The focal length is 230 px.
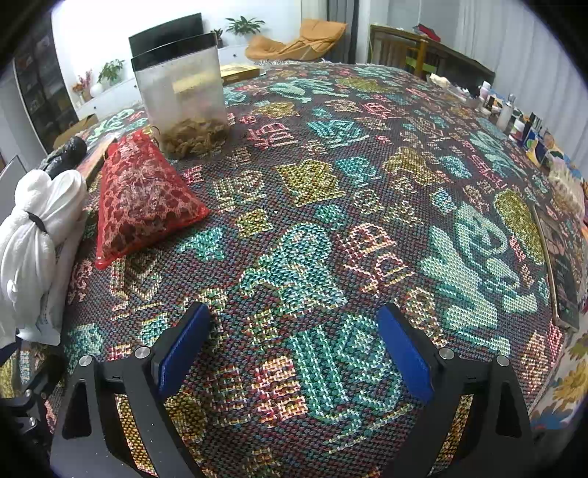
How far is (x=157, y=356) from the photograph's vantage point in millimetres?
64

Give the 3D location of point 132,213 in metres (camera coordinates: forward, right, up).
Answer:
(0.118, -0.100, 0.020)

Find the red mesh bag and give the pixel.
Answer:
(143, 202)

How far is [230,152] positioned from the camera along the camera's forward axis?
0.657 ft

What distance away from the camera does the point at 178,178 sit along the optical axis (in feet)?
0.486

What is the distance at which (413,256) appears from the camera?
13.4cm

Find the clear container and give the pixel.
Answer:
(184, 95)

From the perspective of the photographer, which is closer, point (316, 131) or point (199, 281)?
point (199, 281)

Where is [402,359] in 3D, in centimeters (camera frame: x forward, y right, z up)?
(7.8, 4.7, -4.9)

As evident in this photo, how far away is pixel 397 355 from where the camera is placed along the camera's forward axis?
3.30 inches

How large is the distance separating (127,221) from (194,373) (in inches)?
3.90

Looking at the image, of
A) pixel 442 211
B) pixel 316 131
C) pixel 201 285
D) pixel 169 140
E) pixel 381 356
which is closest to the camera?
pixel 381 356

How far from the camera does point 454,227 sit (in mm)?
147

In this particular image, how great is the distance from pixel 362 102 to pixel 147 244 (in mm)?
333

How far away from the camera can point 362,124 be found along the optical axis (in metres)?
0.234

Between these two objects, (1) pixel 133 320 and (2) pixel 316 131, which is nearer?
(1) pixel 133 320

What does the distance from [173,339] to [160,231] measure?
0.267 ft

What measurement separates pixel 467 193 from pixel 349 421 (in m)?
0.221

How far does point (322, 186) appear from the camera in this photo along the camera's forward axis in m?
0.170
